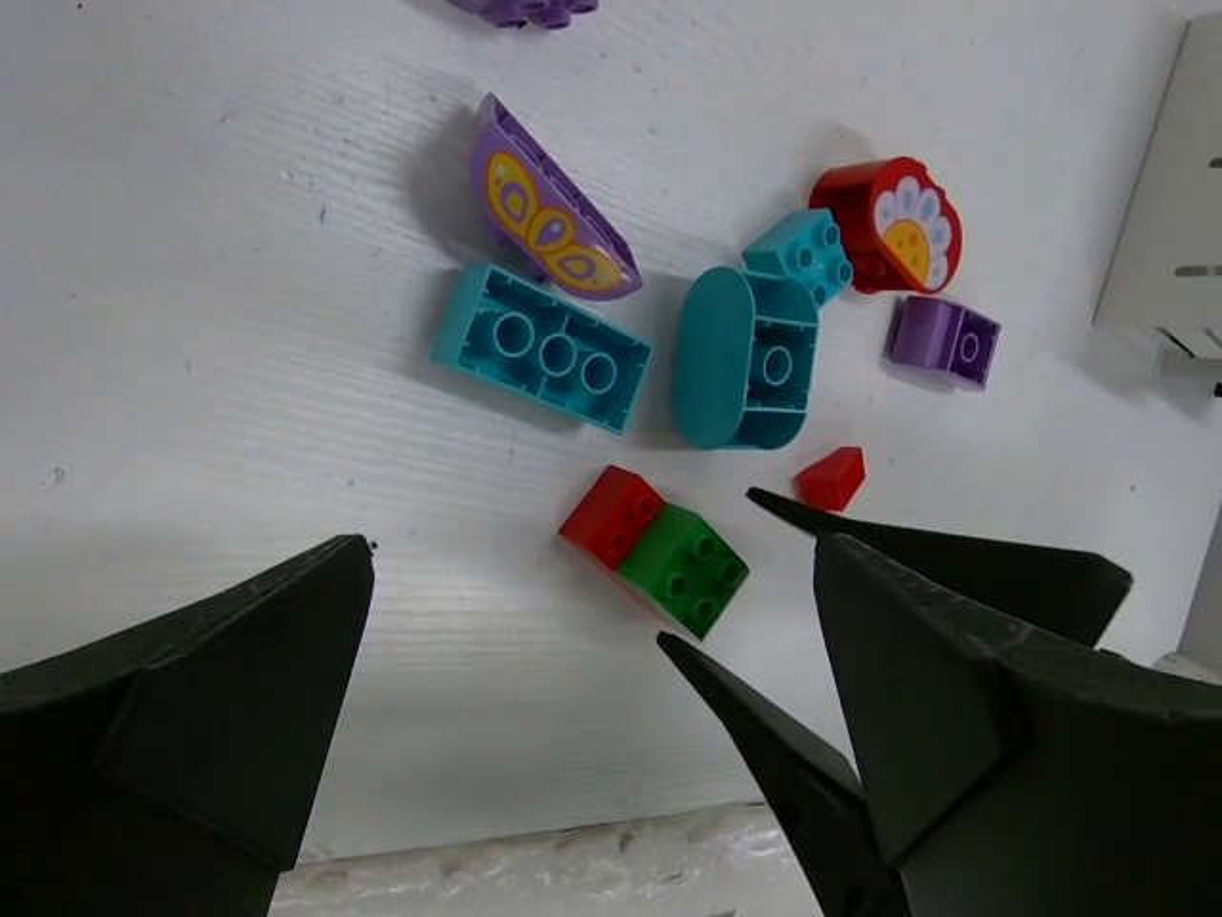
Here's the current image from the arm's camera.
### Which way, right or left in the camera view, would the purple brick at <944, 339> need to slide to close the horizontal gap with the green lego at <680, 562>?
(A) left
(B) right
(A)

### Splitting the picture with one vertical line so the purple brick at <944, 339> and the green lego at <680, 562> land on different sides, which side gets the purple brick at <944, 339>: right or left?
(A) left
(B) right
(B)

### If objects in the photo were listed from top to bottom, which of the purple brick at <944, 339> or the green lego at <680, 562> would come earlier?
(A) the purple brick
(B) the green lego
(A)

